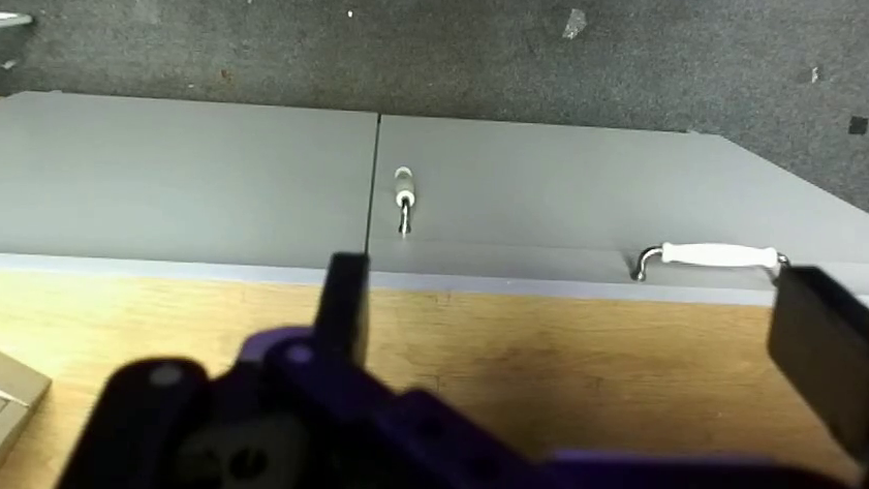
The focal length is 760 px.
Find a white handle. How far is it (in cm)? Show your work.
Location: (718, 255)
Endpoints: (628, 261), (788, 260)
Apparent span = sqrt((788 - 628)^2 + (261 - 260)^2) = 160 px
Real span: about 14.1 cm
Distance from the camera = focal length * real span / apparent span = 760 * 14.1 / 160 = 67.0 cm
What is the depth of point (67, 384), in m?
0.608
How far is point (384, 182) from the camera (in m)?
0.964
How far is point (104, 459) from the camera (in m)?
0.098
